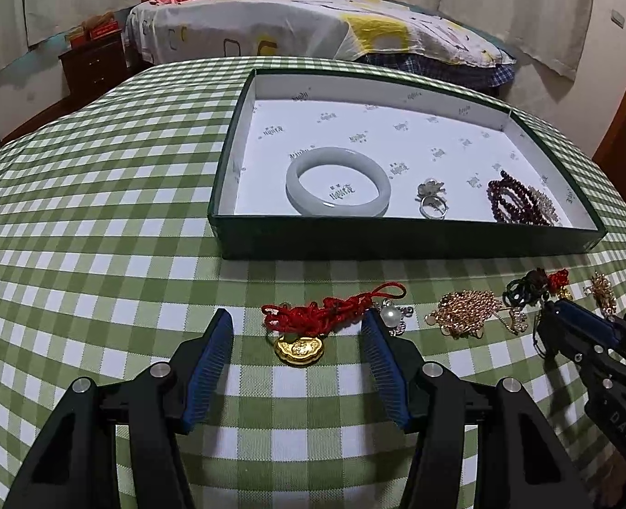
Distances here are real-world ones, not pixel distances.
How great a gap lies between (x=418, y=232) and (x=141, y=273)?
0.488 ft

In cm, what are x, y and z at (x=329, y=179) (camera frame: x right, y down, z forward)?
(1.1, -5.1, 19.0)

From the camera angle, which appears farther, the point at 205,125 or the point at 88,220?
the point at 205,125

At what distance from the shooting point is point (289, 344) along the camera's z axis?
4.69 inches

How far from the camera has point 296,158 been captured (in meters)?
0.18

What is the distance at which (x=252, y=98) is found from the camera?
23.6cm

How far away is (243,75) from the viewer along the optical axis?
35.1 centimetres

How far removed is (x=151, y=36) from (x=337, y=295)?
1744 millimetres

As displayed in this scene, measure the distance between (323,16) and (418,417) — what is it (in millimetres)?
620

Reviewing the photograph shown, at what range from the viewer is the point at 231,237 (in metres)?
0.13

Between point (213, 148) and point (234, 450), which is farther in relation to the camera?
point (213, 148)

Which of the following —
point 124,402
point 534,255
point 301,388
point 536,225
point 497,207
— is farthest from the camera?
point 497,207

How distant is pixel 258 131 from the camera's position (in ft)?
0.72

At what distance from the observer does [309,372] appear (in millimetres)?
117

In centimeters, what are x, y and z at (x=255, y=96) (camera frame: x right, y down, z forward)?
(-5.8, -16.3, 25.6)

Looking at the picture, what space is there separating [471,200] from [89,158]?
13.36 inches

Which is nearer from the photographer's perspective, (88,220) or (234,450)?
(234,450)

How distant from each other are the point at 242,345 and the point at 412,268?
100 millimetres

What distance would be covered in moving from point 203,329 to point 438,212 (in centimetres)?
16.3

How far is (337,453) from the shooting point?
9.6cm

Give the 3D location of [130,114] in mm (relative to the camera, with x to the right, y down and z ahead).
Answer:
(-205, -158, 242)

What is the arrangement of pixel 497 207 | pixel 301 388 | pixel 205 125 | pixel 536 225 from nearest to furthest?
pixel 301 388 → pixel 536 225 → pixel 497 207 → pixel 205 125

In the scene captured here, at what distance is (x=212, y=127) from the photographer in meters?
0.22
